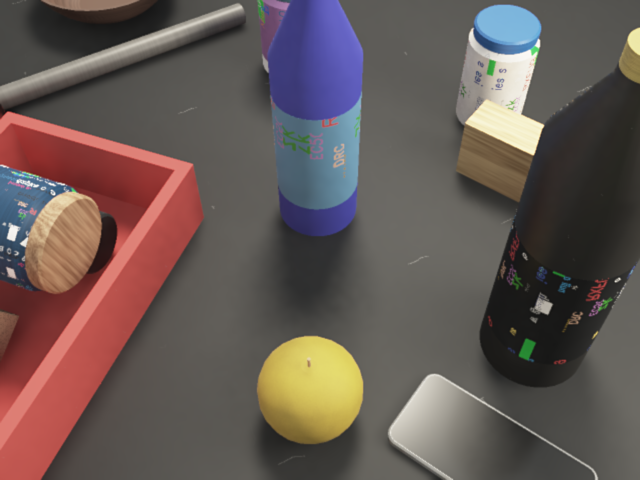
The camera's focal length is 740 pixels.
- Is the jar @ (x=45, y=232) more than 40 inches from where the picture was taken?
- No.
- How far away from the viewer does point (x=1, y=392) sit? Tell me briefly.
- The estimated depth of point (x=1, y=392) from the camera is 23.9 inches.
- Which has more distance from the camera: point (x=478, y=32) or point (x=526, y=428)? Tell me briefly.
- From the camera's viewpoint, the farther of point (x=526, y=428) and point (x=478, y=32) is point (x=478, y=32).
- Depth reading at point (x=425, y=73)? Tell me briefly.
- The depth of point (x=425, y=73) is 33.7 inches.
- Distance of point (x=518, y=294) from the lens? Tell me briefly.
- The distance between the lens and point (x=518, y=294) is 21.1 inches.
